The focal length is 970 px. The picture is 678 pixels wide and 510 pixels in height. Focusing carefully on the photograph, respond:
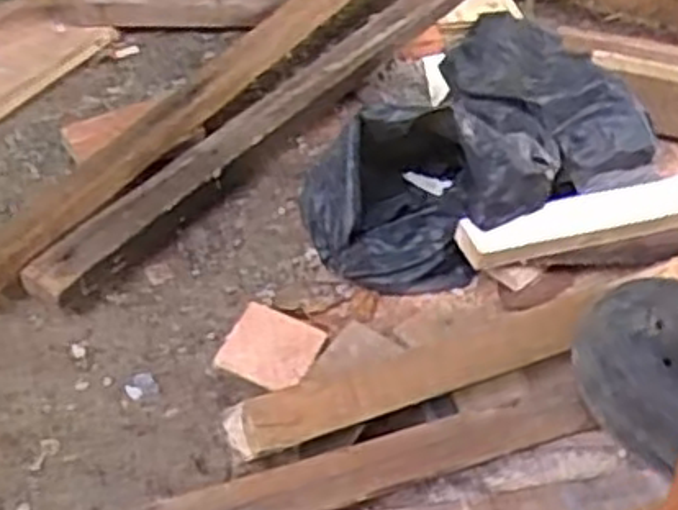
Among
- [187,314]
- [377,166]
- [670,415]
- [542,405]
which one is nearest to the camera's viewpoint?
[670,415]

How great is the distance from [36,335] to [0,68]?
260 mm

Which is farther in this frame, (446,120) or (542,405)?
(446,120)

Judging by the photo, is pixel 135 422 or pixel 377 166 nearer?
pixel 135 422

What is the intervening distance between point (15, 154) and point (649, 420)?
513mm

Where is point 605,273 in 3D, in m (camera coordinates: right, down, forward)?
(0.208, 0.014, 0.751)

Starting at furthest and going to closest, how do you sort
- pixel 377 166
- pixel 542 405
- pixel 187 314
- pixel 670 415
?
pixel 377 166 → pixel 187 314 → pixel 542 405 → pixel 670 415

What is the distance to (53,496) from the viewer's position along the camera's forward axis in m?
0.596

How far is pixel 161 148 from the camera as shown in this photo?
0.745 meters

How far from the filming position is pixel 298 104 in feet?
2.624

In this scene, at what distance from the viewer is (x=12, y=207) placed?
0.737 metres

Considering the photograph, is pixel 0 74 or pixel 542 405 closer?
pixel 542 405

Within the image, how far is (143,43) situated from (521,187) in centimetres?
39.8

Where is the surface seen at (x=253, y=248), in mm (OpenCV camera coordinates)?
(-66, -6, 749)

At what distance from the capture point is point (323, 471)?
22.57 inches

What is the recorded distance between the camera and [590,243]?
732 mm

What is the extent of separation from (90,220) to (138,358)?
0.105 meters

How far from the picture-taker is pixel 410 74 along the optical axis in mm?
897

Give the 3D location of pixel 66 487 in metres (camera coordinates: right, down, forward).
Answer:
(-0.163, 0.138, 0.600)

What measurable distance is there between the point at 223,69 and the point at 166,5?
0.107m

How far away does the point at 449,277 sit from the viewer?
0.735 metres

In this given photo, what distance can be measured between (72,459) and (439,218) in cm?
29.9

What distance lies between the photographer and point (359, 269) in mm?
714
